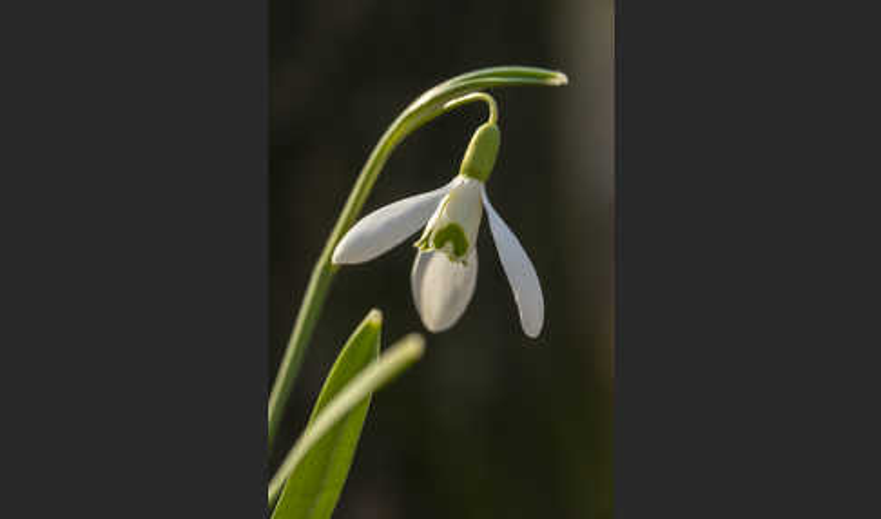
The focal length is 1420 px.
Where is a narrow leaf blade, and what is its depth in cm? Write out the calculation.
Position in the image: (347, 405)
Opposite edges: (269, 503), (416, 334)
Span in the image = √((416 - 269)² + (503 - 334)²) = 224 px
Physical span ≈ 2.6 cm
Distance from the camera = focal length · physical span / span in the image = 1420 · 2.6 / 224 = 16.5 cm
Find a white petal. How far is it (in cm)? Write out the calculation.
Position in the image: (517, 273)
Opposite edges: (484, 191), (539, 332)
Span in the image = √((539 - 484)² + (332 - 191)²) = 151 px
Physical span ≈ 2.2 cm
Distance from the camera = focal length · physical span / span in the image = 1420 · 2.2 / 151 = 20.7 cm
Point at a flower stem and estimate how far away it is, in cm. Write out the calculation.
Position in the image: (359, 195)
Opposite edges: (269, 449), (493, 68)
Span in the image = √((493 - 269)² + (449 - 68)²) = 442 px
Physical span ≈ 6.9 cm
Distance from the camera = focal length · physical span / span in the image = 1420 · 6.9 / 442 = 22.2 cm
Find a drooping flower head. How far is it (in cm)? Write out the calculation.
Position in the image: (450, 242)
Opposite edges: (390, 204), (542, 307)
Span in the image = √((542 - 390)² + (307 - 204)²) = 184 px
Physical span ≈ 2.8 cm
Distance from the camera = focal length · physical span / span in the image = 1420 · 2.8 / 184 = 21.6 cm
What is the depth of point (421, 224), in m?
0.213
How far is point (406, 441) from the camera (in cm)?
29.2
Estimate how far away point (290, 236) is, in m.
0.292
